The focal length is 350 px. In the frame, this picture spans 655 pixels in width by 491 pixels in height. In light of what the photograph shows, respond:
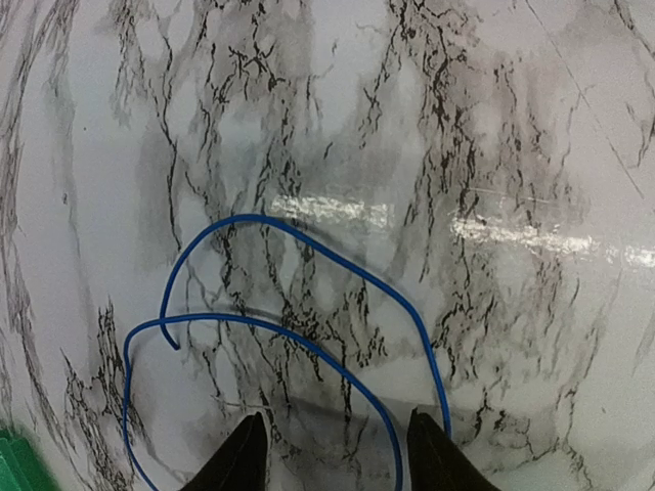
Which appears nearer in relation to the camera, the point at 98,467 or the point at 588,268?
the point at 588,268

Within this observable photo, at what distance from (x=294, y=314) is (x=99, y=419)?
12.8cm

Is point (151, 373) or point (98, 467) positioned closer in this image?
point (151, 373)

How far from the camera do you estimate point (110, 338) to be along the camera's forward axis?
12.3 cm

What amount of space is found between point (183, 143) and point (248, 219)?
3.7cm

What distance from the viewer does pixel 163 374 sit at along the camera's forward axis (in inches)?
4.58

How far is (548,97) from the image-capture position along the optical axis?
7.8 centimetres

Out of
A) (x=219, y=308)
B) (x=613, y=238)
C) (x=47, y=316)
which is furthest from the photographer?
(x=47, y=316)

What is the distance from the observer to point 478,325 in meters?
0.088

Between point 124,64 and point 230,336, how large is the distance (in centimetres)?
12.0

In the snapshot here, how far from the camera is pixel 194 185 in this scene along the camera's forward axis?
106 mm

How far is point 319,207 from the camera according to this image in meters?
0.097

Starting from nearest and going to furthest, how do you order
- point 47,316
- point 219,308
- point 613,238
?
point 613,238
point 219,308
point 47,316

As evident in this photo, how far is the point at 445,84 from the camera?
0.086 meters

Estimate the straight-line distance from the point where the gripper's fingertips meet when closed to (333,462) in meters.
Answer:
0.020

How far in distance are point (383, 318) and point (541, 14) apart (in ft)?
0.349

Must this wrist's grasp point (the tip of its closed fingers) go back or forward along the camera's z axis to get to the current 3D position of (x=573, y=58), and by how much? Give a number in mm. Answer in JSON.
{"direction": "back", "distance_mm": 18}

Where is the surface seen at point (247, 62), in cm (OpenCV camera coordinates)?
(-2.8, -6.2, 9.9)

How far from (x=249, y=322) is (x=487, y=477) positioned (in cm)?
9.3

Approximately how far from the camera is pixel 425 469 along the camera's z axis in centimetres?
7.4

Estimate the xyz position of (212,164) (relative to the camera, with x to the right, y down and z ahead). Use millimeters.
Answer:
(-39, -28, 104)

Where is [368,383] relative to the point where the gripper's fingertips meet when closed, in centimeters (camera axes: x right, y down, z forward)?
(0.9, -1.4, 0.4)

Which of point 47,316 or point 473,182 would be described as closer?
point 473,182

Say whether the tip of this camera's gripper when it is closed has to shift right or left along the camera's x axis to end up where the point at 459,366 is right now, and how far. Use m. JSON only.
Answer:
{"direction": "right", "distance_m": 0.035}

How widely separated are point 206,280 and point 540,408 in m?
0.114

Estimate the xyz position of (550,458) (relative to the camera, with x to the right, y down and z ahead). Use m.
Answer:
(0.071, 0.068, 0.084)

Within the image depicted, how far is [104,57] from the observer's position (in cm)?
11.6
